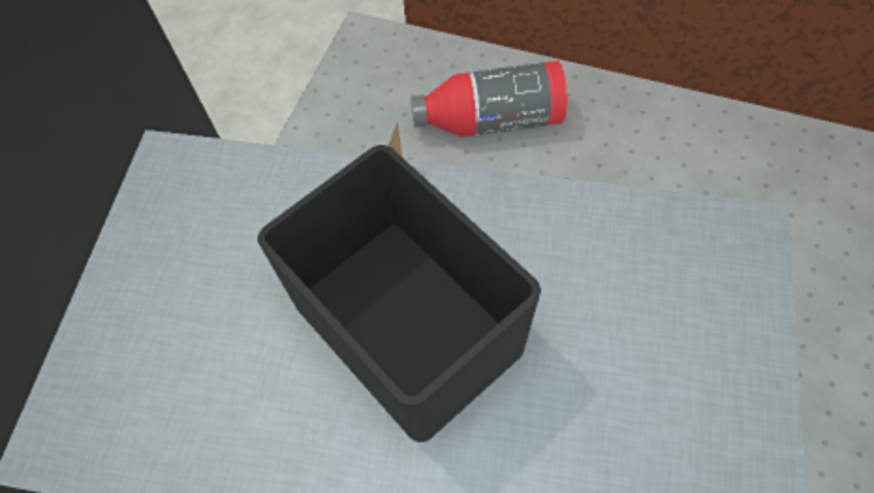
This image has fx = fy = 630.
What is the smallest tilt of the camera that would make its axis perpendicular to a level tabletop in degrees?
29
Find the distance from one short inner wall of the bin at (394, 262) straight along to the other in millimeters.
166
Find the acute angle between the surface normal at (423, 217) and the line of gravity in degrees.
90
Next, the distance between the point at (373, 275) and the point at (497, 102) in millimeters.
198
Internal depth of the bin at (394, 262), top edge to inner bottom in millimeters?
112
